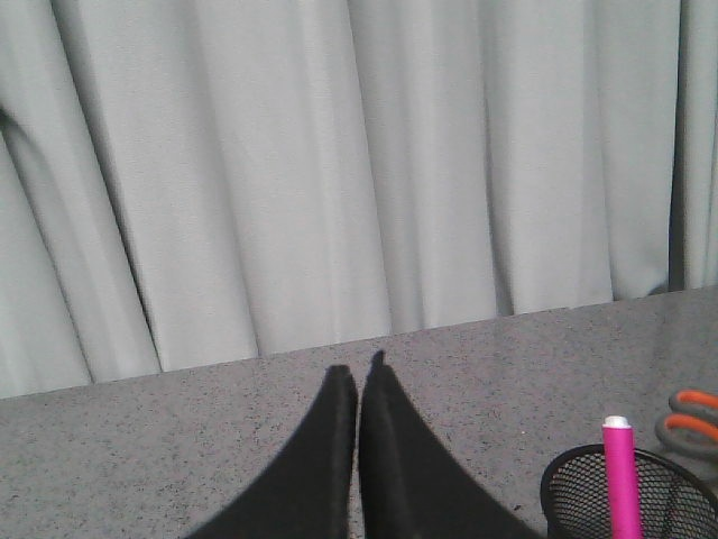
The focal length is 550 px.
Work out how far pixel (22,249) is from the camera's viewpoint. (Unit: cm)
54.1 cm
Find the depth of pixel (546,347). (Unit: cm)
60.6 cm
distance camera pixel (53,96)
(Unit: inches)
19.6 in
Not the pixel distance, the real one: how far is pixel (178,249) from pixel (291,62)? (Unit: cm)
22.1 cm
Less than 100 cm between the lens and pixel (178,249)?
Yes
